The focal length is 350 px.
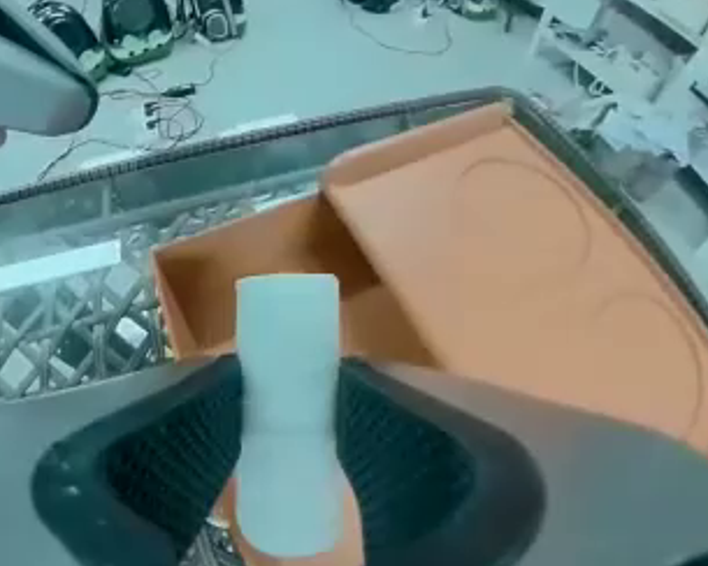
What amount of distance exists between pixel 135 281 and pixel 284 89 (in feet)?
4.504

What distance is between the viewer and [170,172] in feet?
0.822

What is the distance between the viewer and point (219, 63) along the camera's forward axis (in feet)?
4.363

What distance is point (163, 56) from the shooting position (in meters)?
1.284

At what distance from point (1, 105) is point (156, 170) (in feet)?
0.566

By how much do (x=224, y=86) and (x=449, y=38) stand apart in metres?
1.342

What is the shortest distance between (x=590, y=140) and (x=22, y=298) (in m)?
1.787

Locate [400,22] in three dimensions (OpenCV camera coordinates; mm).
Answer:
(339, -1515, 1713)

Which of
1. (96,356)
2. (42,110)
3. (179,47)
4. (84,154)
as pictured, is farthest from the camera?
(179,47)

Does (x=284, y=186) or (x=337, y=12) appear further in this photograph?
(x=337, y=12)

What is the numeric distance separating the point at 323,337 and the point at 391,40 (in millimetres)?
1990

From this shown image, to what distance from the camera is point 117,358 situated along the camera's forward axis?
19.8cm

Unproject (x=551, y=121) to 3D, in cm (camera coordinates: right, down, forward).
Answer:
(21.9, -15.9, 33.3)

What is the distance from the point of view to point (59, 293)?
0.661 feet

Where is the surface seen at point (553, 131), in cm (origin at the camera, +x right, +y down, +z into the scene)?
(21.8, -14.7, 33.1)

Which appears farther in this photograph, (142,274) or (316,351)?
(142,274)

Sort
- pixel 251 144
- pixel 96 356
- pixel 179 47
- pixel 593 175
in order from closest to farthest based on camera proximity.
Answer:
pixel 96 356 → pixel 251 144 → pixel 593 175 → pixel 179 47

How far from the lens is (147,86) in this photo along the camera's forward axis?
1197 mm

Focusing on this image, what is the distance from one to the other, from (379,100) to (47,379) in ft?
4.825

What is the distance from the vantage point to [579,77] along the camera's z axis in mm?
1641

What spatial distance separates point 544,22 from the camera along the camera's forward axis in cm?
155.2

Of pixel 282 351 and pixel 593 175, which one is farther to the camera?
pixel 593 175

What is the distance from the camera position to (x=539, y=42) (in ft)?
5.466
